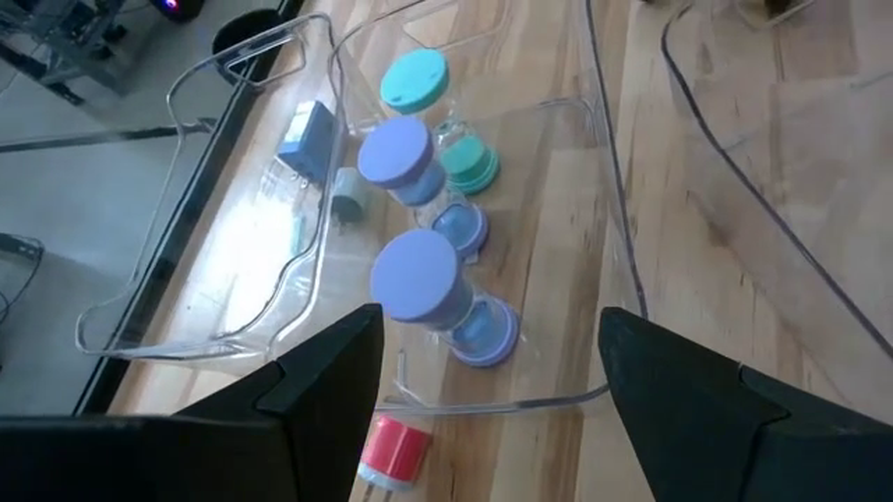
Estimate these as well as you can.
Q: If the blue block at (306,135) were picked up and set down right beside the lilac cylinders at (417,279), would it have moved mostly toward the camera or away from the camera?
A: toward the camera
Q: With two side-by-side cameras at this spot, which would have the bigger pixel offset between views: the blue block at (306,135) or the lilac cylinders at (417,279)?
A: the lilac cylinders
